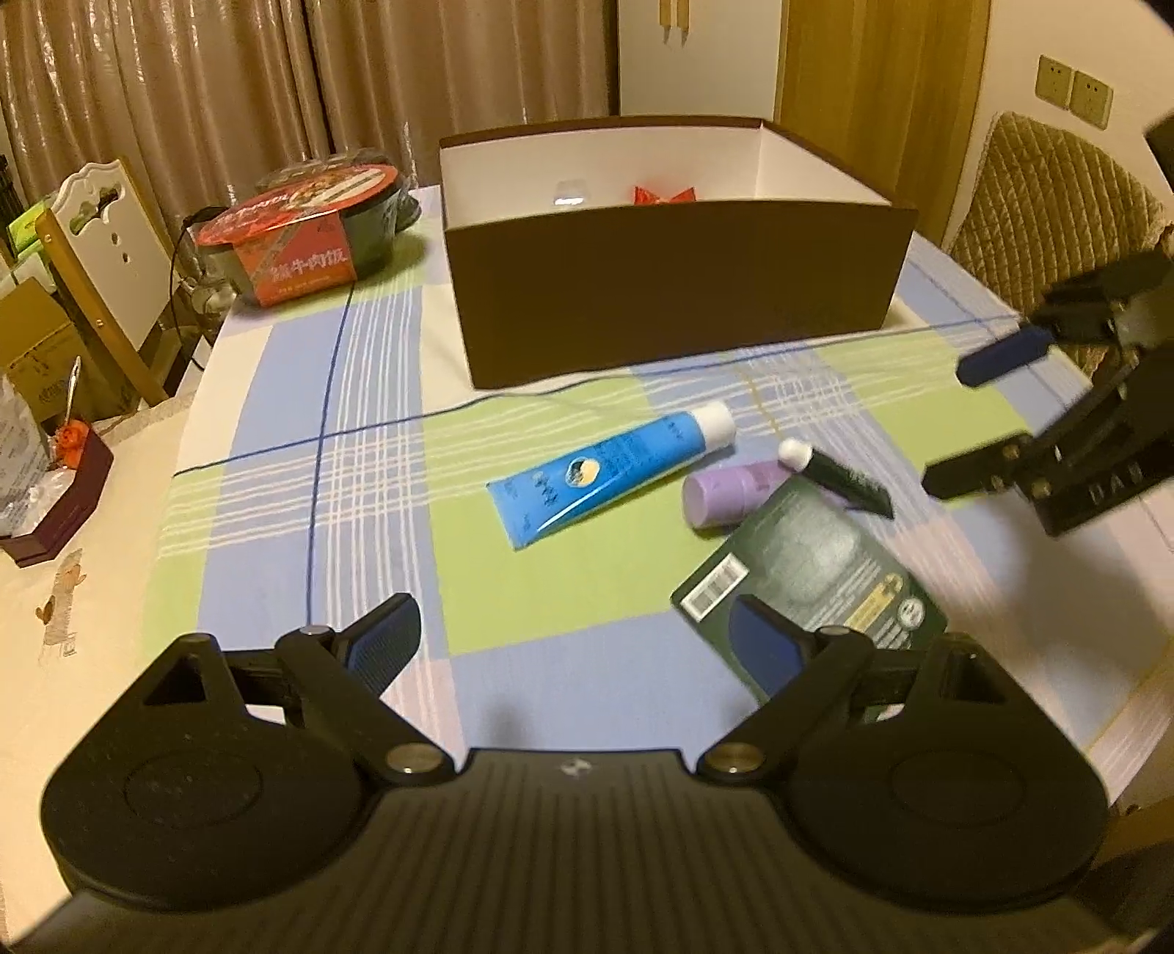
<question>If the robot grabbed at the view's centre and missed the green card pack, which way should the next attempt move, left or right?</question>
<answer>right</answer>
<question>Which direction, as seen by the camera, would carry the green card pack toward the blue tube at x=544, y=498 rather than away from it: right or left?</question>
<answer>left</answer>
